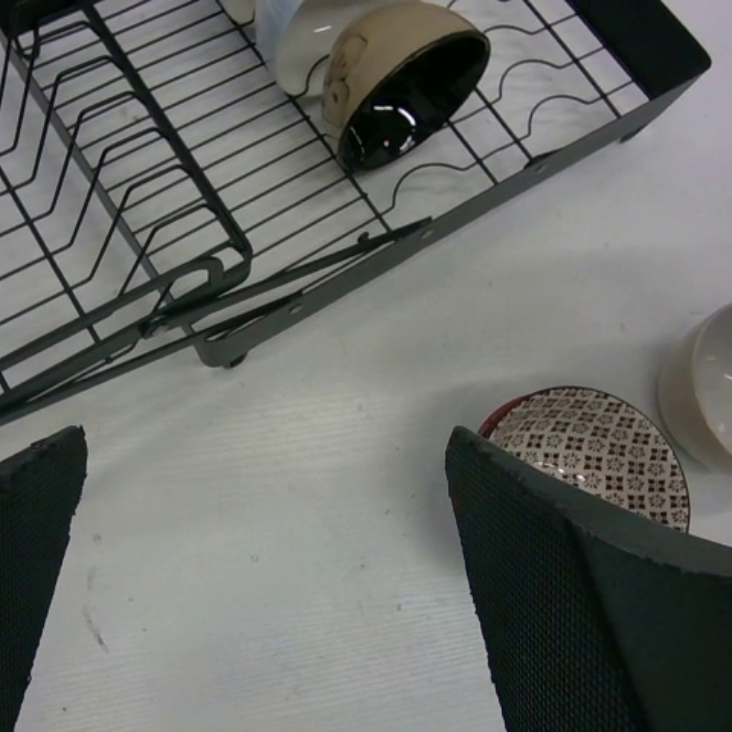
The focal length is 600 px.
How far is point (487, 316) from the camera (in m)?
0.41
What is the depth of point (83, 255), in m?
0.39
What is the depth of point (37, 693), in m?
0.32
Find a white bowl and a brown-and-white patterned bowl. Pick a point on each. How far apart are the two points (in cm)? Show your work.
White bowl: at (714, 388), depth: about 36.8 cm
Brown-and-white patterned bowl: at (581, 435), depth: about 33.0 cm
Difference across the image: about 10.6 cm
Depth difference = 36.8 - 33.0 = 3.8 cm
Straight-line distance = sqrt(difference across the image^2 + depth difference^2) = sqrt(10.6^2 + 3.8^2) = 11.3 cm
